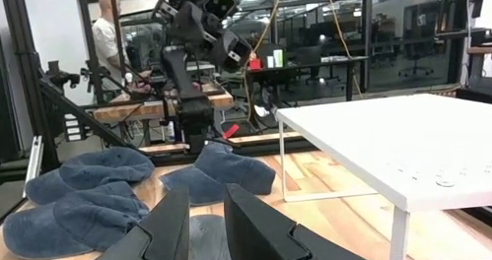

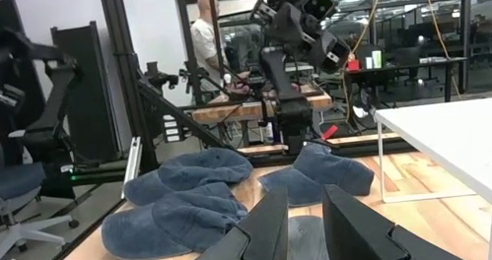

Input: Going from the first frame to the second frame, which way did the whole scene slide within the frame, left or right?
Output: right
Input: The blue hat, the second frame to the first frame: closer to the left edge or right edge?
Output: left edge
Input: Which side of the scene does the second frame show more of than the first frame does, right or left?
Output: left
